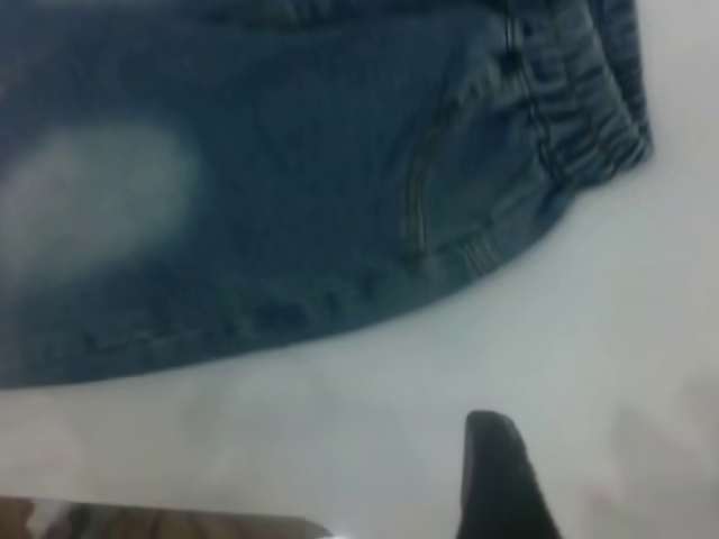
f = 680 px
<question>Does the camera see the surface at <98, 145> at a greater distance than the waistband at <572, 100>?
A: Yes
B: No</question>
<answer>A</answer>
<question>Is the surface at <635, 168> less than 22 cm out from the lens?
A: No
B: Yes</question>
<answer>A</answer>
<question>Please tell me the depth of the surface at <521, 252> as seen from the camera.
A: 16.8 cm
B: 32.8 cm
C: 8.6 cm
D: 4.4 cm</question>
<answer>B</answer>
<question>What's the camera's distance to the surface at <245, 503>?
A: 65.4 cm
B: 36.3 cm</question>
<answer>B</answer>
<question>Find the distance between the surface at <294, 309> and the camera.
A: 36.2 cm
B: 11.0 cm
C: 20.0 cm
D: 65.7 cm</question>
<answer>A</answer>
